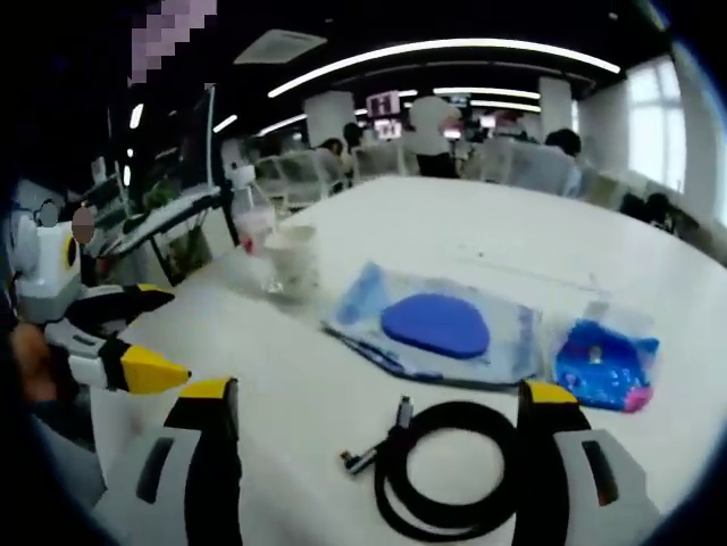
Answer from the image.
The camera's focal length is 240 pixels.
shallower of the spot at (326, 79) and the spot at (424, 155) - The spot at (424, 155)
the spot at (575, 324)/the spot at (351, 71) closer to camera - The spot at (575, 324)
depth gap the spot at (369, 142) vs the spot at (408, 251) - 1.48 m
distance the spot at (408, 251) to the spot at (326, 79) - 5.77 m
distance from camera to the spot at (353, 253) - 0.40 m
